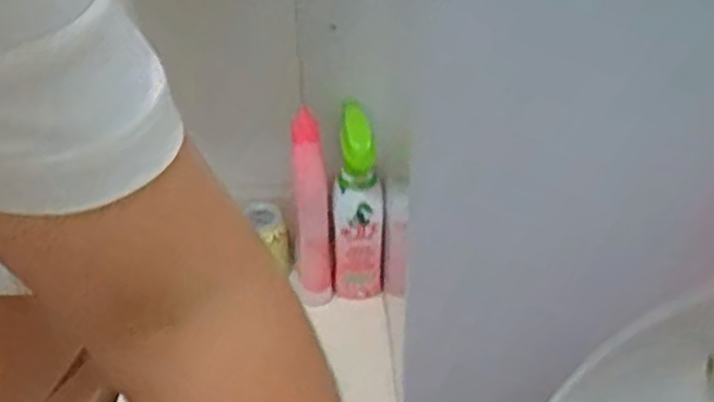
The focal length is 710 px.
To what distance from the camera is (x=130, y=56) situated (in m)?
0.224

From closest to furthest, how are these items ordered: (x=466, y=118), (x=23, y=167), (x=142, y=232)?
1. (x=23, y=167)
2. (x=142, y=232)
3. (x=466, y=118)

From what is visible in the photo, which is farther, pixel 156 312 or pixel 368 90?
pixel 368 90

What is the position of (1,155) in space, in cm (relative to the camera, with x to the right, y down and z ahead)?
(-10.2, -1.3, 20.4)

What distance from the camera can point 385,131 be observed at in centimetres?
81.8

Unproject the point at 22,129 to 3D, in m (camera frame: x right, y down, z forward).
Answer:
(-0.095, -0.020, 0.202)

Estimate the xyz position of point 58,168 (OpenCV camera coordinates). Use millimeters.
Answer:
(-88, -10, 211)

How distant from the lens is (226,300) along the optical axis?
244mm

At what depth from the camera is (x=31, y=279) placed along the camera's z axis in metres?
0.249

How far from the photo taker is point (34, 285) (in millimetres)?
250

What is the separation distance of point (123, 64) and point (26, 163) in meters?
0.042

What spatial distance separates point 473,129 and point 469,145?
42 millimetres

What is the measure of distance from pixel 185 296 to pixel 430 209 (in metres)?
0.605

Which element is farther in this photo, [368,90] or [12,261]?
[368,90]

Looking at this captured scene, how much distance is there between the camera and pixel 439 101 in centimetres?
69.1

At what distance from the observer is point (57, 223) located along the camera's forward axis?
0.774 ft

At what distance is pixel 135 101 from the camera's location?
22.2 centimetres

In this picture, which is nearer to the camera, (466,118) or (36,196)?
(36,196)

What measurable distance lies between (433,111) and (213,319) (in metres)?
0.499

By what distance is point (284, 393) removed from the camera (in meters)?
0.262

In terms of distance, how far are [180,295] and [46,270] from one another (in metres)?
0.047

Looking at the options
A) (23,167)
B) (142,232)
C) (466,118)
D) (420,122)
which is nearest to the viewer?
(23,167)
